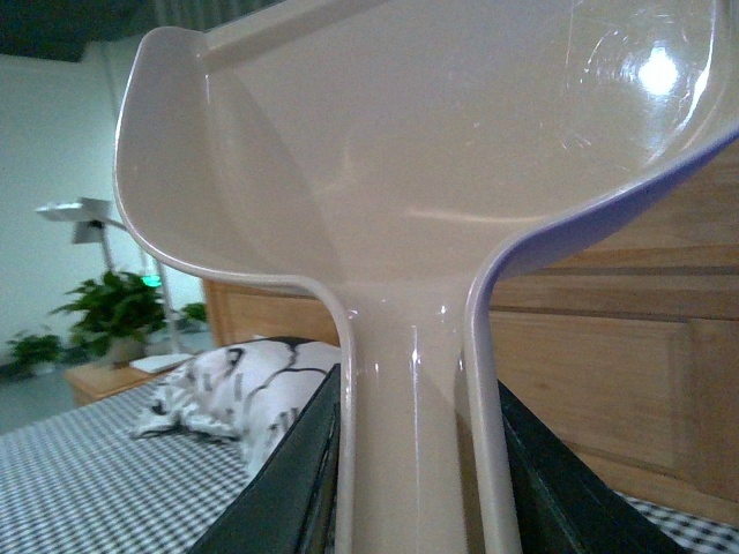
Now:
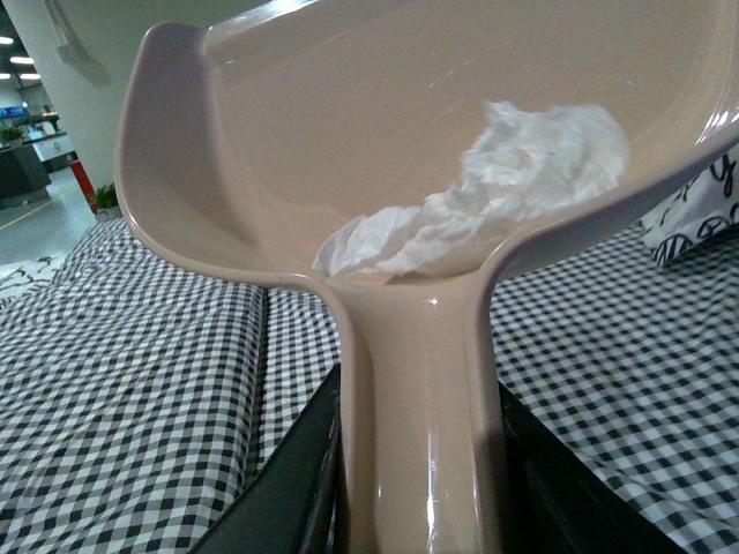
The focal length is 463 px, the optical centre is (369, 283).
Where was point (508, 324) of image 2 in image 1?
hidden
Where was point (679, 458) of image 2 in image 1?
out of view
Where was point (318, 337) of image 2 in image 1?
hidden
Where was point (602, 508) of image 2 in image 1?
on the gripper
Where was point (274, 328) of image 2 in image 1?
hidden
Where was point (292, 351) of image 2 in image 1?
hidden
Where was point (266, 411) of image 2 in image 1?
hidden
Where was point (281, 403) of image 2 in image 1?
hidden
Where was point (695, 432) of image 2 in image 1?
out of view
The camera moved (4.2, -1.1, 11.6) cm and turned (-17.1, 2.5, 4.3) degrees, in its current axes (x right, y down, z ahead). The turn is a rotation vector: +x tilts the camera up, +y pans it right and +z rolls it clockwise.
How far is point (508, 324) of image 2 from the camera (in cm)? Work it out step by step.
In image 1: hidden, so can't triangulate
Estimated depth ≈ 66.0 cm
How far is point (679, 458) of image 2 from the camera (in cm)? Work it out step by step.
In image 1: out of view, so can't triangulate
Estimated depth ≈ 41.3 cm
